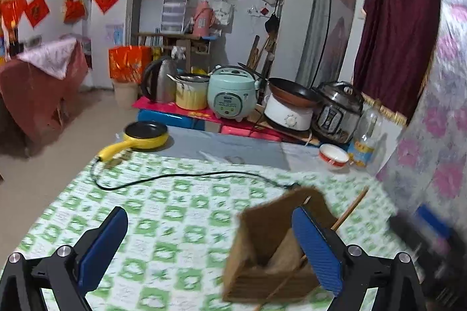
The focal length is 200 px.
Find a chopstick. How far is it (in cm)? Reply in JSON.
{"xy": [358, 199], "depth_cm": 21.7}
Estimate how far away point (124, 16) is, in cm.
168.9
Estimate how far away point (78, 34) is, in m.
1.995
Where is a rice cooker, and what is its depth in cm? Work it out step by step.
Position in the image: (232, 89)
Edges: (208, 88), (256, 98)
Span in the image = √((256 - 208)² + (98 - 88)²) = 49 px
Actual span ≈ 20.7 cm
Depth = focal length × actual span / span in the image = 200 × 20.7 / 49 = 84.5 cm
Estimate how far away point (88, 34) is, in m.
2.008
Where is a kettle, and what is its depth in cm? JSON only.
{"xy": [156, 86], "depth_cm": 92.3}
